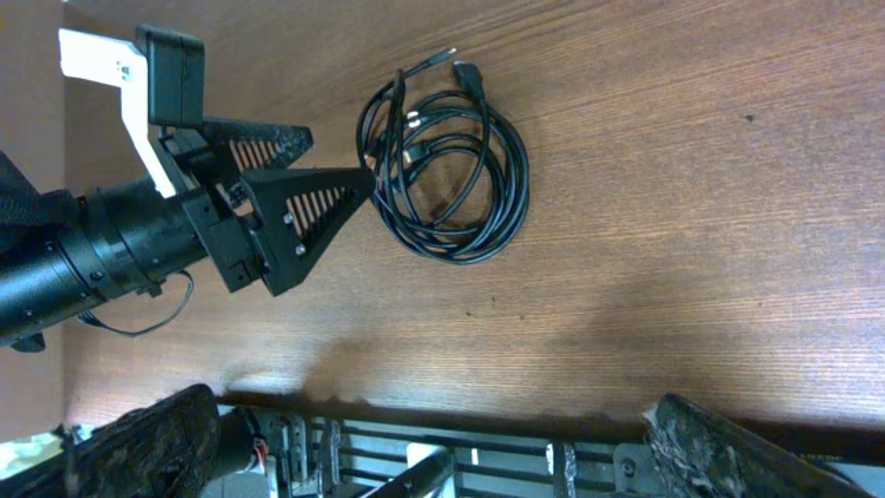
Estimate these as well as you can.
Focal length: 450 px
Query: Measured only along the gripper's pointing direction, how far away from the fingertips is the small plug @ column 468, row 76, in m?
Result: 0.344 m
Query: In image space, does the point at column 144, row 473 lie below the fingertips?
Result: yes
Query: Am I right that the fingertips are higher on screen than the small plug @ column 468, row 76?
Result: no
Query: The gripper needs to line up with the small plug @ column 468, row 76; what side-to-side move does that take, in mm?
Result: 23 mm to the right
